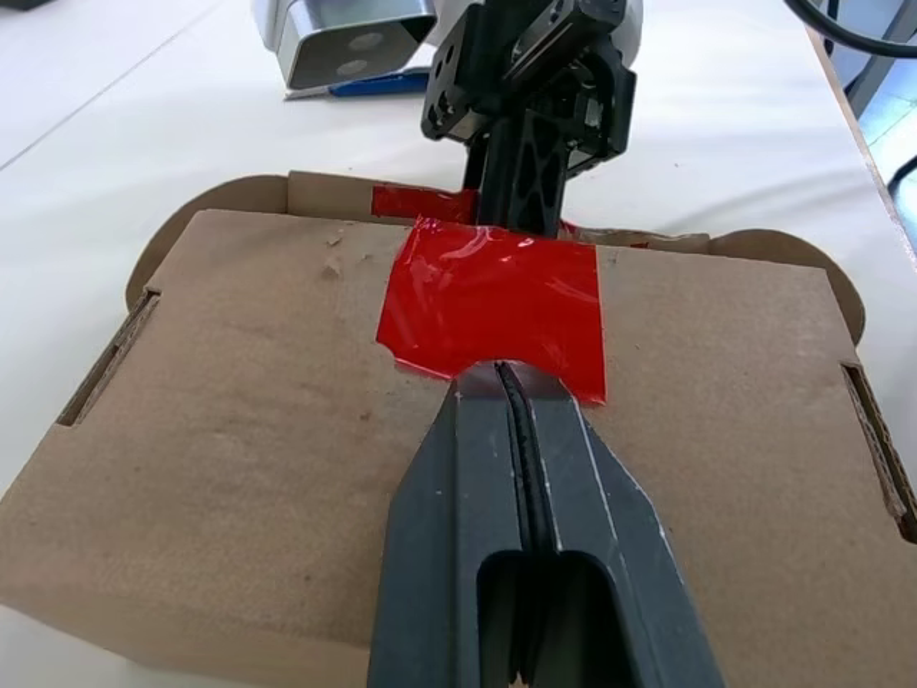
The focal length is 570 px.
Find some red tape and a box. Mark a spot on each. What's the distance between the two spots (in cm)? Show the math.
Red tape: pixel (476, 294), depth ≈ 12.1 cm
Box: pixel (192, 522), depth ≈ 8.7 cm
Difference across the image ≈ 6.0 cm
Depth difference = 12.1 − 8.7 = 3.4 cm
Total distance = √(difference across the image² + depth difference²) = √(6.0² + 3.4²) = 6.9 cm
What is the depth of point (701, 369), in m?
0.112
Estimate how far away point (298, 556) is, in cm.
8.4
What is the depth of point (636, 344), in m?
0.116
